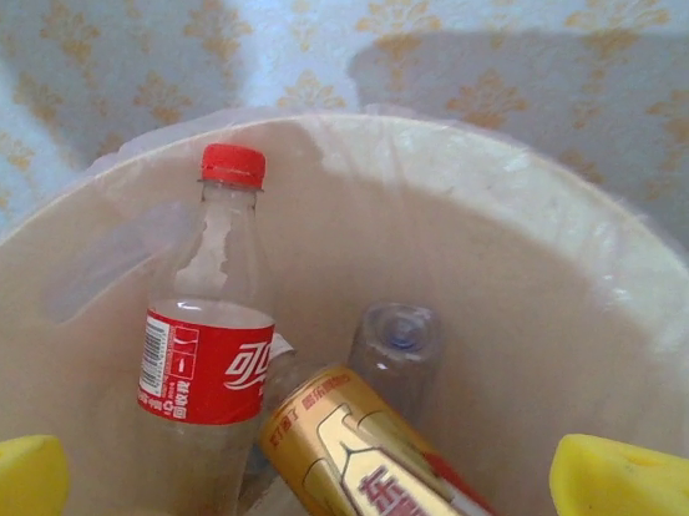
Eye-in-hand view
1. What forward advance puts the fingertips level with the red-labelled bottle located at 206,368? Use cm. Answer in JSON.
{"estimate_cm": 10.5}
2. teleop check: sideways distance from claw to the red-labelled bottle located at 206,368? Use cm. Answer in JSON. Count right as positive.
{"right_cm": -4.5}
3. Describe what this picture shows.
The view looks into a pale, round bin lined with a clear plastic bag, holding a few empty-looking drink containers. Behind it is a light wall with a yellowish floral pattern, and two yellow gripper tips show at the lower corners.
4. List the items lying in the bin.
Plastic bottles and a gold can.
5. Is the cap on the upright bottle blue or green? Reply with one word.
Red
